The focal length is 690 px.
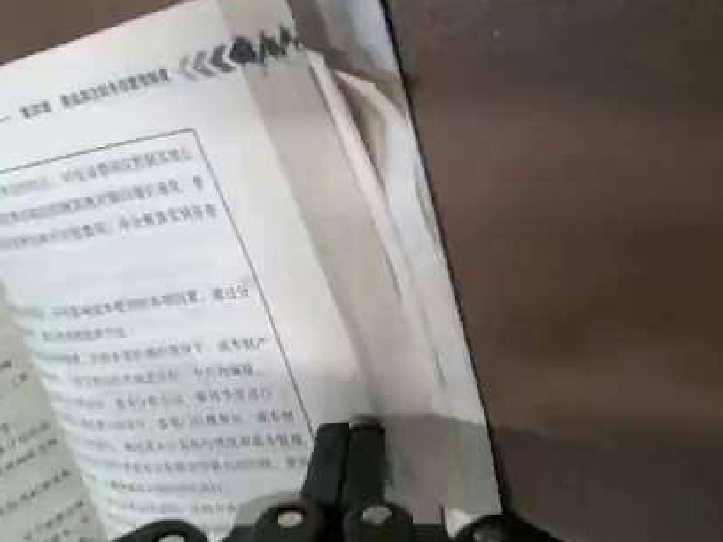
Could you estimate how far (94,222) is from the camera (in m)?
0.156

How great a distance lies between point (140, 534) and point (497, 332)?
0.223ft

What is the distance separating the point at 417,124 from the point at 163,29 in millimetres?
51

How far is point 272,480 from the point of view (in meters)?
0.171

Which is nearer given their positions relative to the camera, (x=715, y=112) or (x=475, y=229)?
(x=715, y=112)

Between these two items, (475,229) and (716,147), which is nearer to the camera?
(716,147)

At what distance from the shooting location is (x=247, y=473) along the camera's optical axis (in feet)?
0.570

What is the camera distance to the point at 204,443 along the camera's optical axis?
177mm

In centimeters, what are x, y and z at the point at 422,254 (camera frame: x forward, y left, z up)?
(12.7, -1.1, 0.3)

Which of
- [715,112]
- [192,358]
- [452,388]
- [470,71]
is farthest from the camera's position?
[192,358]

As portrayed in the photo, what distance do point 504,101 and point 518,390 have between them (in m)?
0.055

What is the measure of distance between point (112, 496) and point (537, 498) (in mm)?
130

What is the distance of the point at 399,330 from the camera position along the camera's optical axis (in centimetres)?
13.7

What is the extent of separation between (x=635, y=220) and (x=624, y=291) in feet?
0.041

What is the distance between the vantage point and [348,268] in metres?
0.137

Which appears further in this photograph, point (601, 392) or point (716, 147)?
point (601, 392)

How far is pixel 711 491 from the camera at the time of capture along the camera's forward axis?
0.366 ft

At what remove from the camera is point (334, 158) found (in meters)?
0.128

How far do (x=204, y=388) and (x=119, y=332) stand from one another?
2.7 centimetres

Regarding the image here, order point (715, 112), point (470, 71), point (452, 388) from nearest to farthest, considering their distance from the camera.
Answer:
1. point (715, 112)
2. point (470, 71)
3. point (452, 388)

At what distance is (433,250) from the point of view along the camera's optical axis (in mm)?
126

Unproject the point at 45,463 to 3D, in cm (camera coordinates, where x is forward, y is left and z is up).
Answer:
(21.5, 9.5, -5.7)

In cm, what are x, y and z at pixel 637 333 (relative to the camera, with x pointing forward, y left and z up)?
(10.9, -4.4, -1.0)
